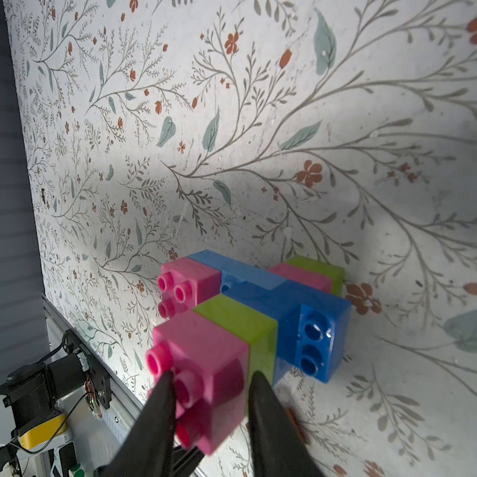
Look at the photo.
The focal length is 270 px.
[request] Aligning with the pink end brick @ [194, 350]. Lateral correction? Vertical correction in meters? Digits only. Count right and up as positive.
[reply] (-0.008, +0.015)
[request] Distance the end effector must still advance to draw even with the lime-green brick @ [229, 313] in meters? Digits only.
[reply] 0.023
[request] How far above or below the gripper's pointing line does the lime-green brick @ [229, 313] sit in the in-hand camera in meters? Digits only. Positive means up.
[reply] +0.010
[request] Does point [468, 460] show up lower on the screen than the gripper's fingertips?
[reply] yes
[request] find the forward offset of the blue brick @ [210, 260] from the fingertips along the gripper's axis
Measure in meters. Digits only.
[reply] 0.077
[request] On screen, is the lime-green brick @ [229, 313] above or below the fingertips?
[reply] above
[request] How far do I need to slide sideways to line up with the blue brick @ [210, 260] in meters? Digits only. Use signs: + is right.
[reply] -0.005
